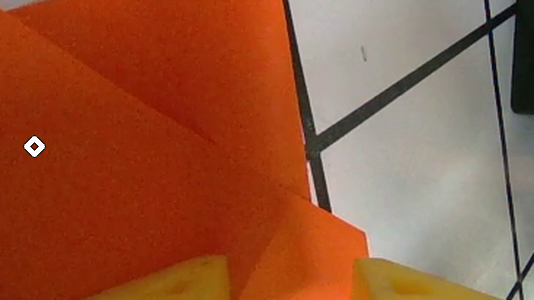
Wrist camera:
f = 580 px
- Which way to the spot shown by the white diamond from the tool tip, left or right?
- Pretty sure it's left.
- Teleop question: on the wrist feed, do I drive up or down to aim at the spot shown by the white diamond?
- Nudge it up.
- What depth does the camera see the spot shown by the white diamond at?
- Looks like 73 mm.
